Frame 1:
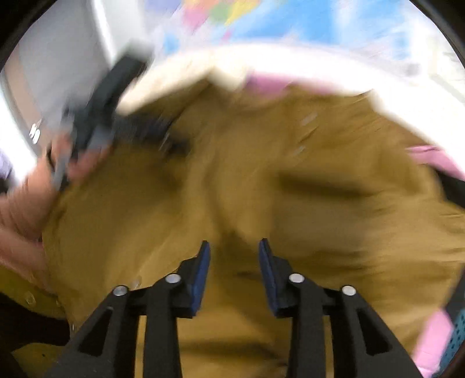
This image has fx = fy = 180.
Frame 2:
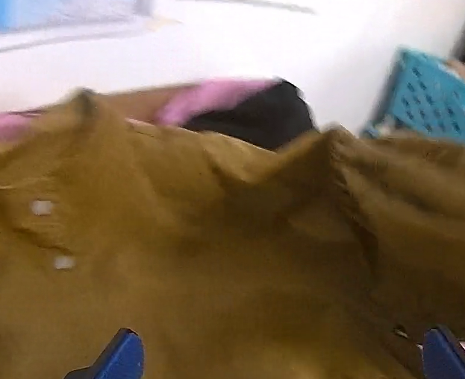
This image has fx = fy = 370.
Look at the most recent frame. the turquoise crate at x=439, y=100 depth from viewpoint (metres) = 0.697
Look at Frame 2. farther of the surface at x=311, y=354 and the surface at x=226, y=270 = surface at x=226, y=270
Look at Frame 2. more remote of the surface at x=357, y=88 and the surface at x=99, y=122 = surface at x=357, y=88
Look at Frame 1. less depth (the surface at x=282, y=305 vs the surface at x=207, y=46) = surface at x=282, y=305
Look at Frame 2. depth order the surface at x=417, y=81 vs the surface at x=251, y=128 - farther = surface at x=417, y=81
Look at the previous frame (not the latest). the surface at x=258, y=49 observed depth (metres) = 0.336
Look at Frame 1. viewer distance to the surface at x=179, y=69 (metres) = 0.402
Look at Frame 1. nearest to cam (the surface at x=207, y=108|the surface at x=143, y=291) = surface at x=143, y=291
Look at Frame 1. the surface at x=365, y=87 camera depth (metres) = 0.239
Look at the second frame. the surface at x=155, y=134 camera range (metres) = 0.363
